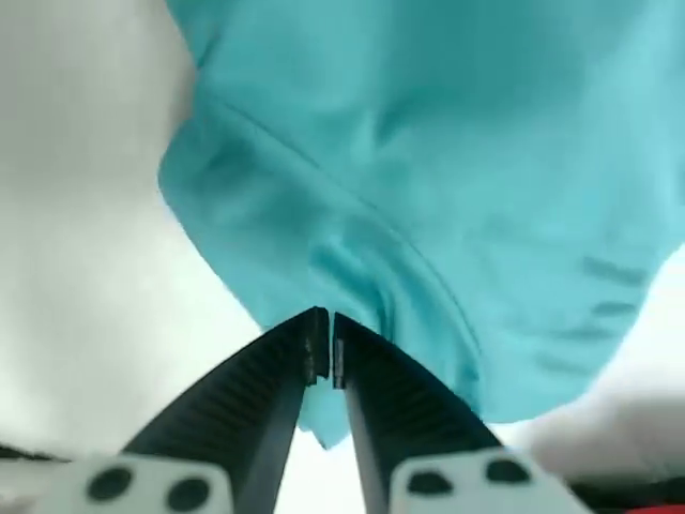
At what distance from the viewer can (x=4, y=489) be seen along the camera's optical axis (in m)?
0.205

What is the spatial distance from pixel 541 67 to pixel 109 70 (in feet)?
0.400

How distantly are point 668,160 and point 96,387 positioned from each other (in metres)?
0.216

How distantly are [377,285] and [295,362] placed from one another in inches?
2.14

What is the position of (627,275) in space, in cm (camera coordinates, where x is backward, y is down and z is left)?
(-15.6, 0.6, -8.9)

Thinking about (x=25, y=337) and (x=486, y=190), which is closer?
(x=486, y=190)

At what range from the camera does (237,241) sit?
0.502 feet

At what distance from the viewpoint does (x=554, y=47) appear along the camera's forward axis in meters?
0.130

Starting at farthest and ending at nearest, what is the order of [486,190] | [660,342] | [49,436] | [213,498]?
1. [49,436]
2. [660,342]
3. [486,190]
4. [213,498]

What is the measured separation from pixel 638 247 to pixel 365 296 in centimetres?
8.7

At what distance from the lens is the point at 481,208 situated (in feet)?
0.491

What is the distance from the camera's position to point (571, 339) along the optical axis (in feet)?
0.553

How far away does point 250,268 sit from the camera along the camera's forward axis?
6.18 inches

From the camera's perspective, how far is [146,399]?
0.196m

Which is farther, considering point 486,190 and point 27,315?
point 27,315

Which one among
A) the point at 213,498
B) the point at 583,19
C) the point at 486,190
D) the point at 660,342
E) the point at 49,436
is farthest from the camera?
the point at 49,436

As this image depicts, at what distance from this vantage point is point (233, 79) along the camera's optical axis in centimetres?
13.6

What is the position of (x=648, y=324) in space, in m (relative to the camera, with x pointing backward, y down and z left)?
(-0.170, 0.024, -0.104)

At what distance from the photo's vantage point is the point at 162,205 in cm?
15.7

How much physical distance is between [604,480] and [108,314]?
0.212 m

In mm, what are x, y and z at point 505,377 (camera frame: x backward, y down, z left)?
(-176, 44, -56)

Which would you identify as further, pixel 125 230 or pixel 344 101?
pixel 125 230

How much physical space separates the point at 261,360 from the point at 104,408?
0.126m
